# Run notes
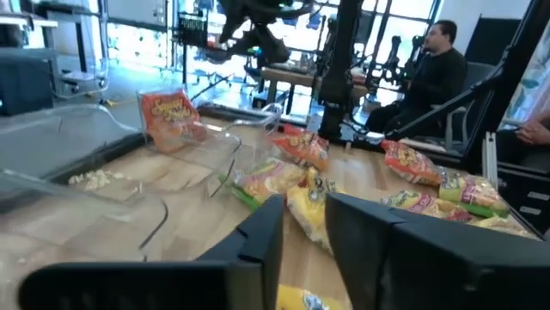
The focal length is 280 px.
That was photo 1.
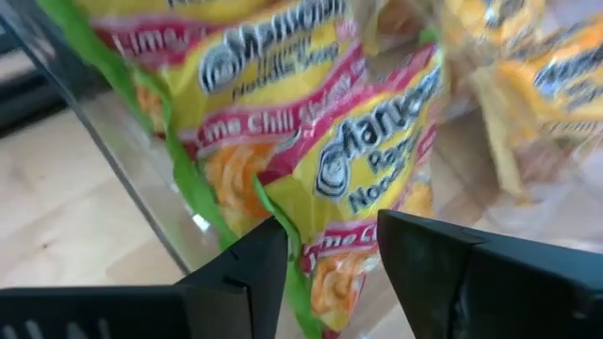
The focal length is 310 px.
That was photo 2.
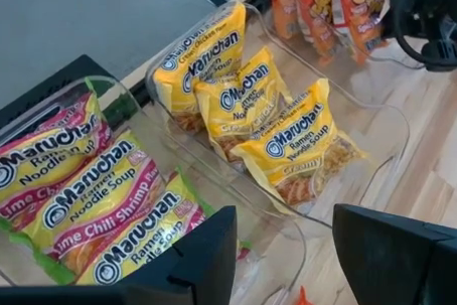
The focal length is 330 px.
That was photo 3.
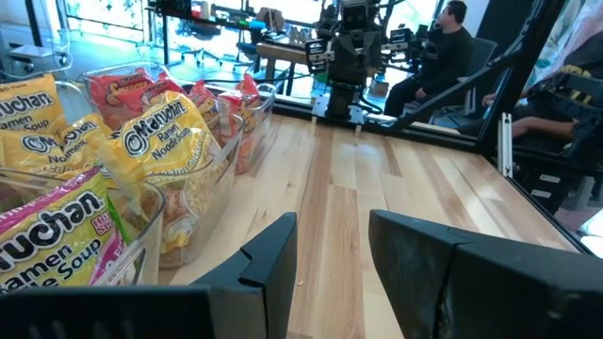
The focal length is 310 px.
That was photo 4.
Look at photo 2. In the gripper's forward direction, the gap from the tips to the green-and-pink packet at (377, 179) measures 21 mm.
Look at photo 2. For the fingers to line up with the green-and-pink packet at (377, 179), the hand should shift 20 mm to the right.
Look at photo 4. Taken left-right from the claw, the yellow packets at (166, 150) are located 138 mm to the left.
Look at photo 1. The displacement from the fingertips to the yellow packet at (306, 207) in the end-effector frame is 25 mm to the right, 122 mm down and 213 mm forward.
